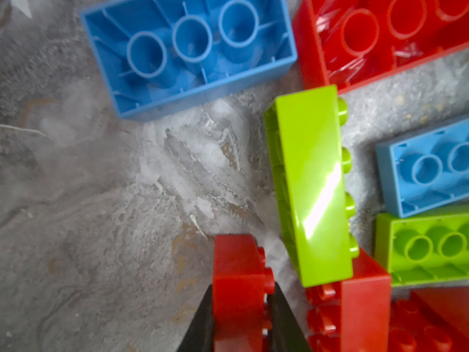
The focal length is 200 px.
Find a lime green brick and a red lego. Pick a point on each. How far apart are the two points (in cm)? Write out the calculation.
Lime green brick: pixel (305, 116), depth ≈ 6.3 cm
Red lego: pixel (348, 318), depth ≈ 7.8 cm
Gap across the image ≈ 7.3 cm
Depth gap = 7.8 - 6.3 = 1.5 cm
Distance = √(gap across the image² + depth gap²) = √(7.3² + 1.5²) = 7.5 cm
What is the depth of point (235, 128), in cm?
9.2
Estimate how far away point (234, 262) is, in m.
0.079
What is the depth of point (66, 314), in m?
0.110
